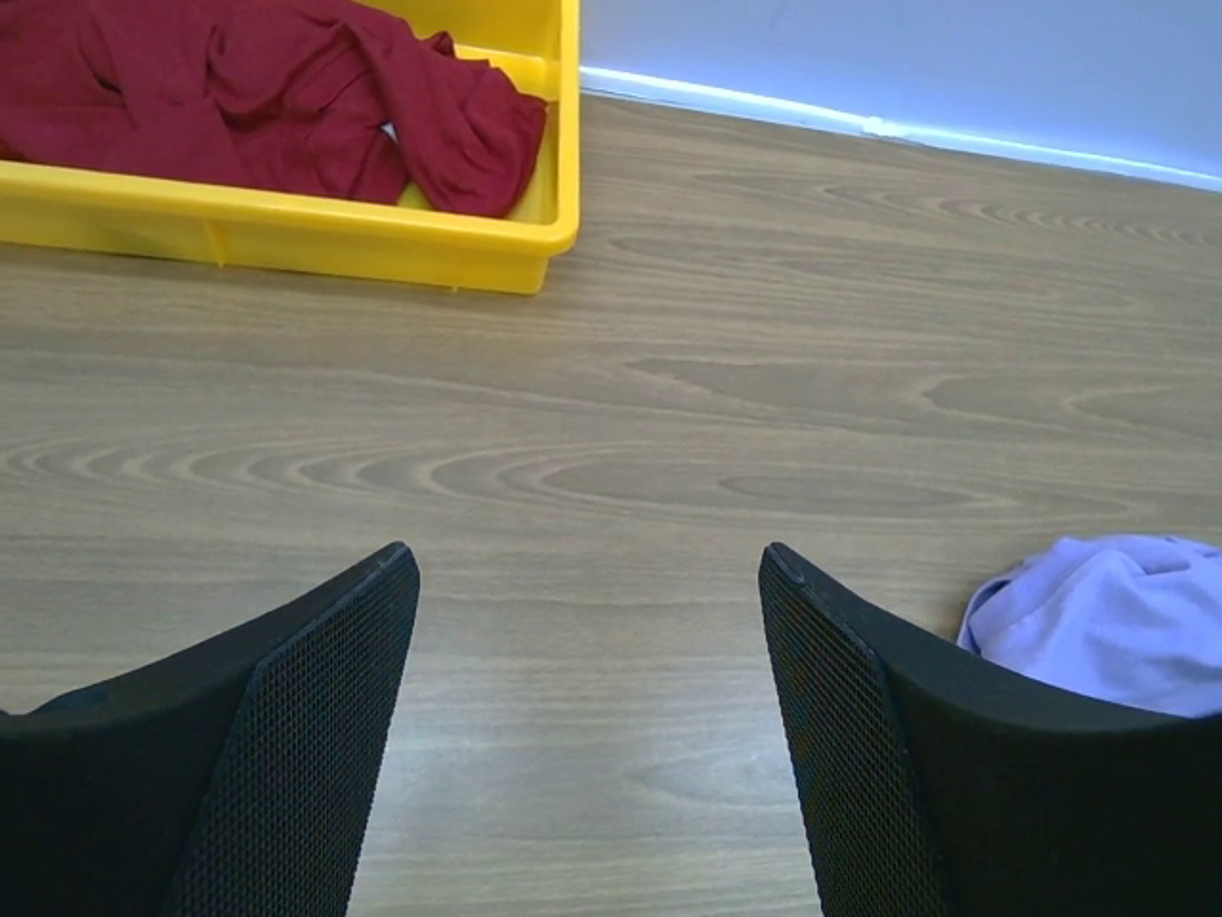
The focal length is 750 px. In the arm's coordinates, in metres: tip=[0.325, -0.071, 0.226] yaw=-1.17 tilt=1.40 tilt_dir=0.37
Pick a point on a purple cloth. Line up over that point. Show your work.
Purple cloth: at (1110, 619)
Where the gripper would land: (510, 742)
Gap right in the picture ≈ 0.272 m
Gap up in the picture ≈ 0.054 m
Picture right, in the arm's axes = (cos(yaw), sin(yaw)) = (cos(-1.17), sin(-1.17)) = (0.390, -0.921)
Picture up, in the arm's axes = (-sin(yaw), cos(yaw)) = (0.921, 0.390)
Move = gap right × picture right + gap up × picture up = 0.272 × (0.390, -0.921) + 0.054 × (0.921, 0.390) = (0.156, -0.229) m
New position = tip + move = (0.325, -0.071) + (0.156, -0.229) = (0.481, -0.300) m
Length of the move = √(0.156² + (-0.229)²) = 0.277 m
Lined up already (within 0.02 m)? 0.277 ≥ 0.02, so no
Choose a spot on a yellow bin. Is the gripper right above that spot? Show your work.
Yellow bin: at (65, 209)
Where the gripper would land: (510, 742)
Gap right in the picture ≈ -0.239 m
Gap up in the picture ≈ 0.234 m
Picture right, in the arm's axes = (cos(yaw), sin(yaw)) = (cos(-1.17), sin(-1.17)) = (0.390, -0.921)
Picture up, in the arm's axes = (-sin(yaw), cos(yaw)) = (0.921, 0.390)
Move = gap right × picture right + gap up × picture up = -0.239 × (0.390, -0.921) + 0.234 × (0.921, 0.390) = (0.122, 0.311) m
New position = tip + move = (0.325, -0.071) + (0.122, 0.311) = (0.447, 0.240) m
Length of the move = √(0.122² + 0.311²) = 0.334 m
Lined up (within 0.02 m)? 0.334 ≥ 0.02, so no
